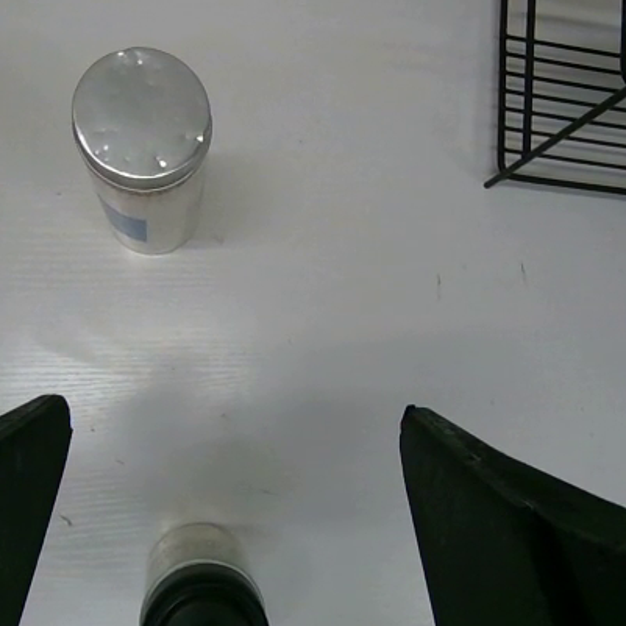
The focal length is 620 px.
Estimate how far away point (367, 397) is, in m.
0.410
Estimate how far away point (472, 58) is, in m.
0.435
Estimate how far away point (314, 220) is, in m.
0.413
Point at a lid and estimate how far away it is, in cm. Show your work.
Location: (139, 102)
Edge pixels: (142, 49), (142, 189)
Size in pixels = 189 - 49 = 140 px
Physical size ~ 5.7 cm
Depth = focal length * physical size / size in pixels = 620 * 5.7 / 140 = 25.2 cm
